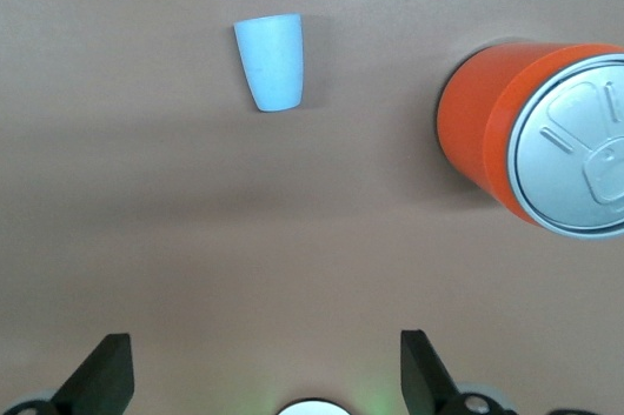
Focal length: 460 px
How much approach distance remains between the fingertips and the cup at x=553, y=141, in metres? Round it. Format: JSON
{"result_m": 0.23}
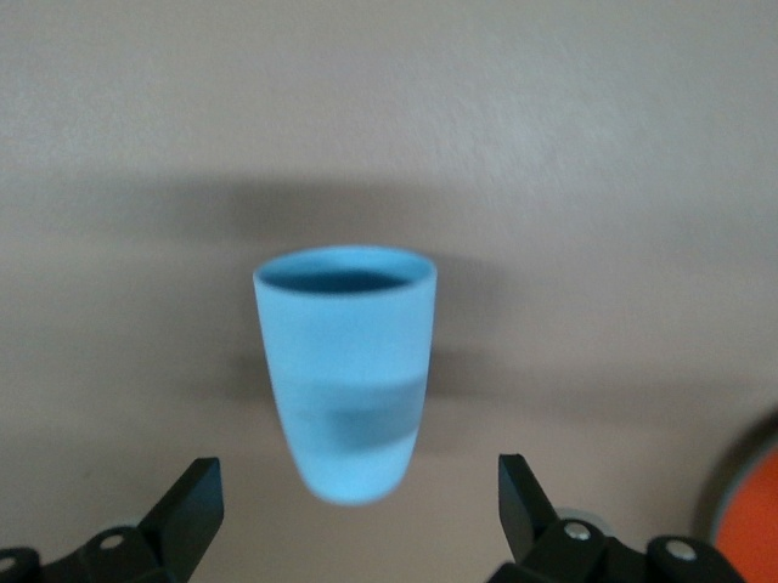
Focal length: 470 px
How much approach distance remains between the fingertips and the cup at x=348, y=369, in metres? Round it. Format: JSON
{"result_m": 0.03}
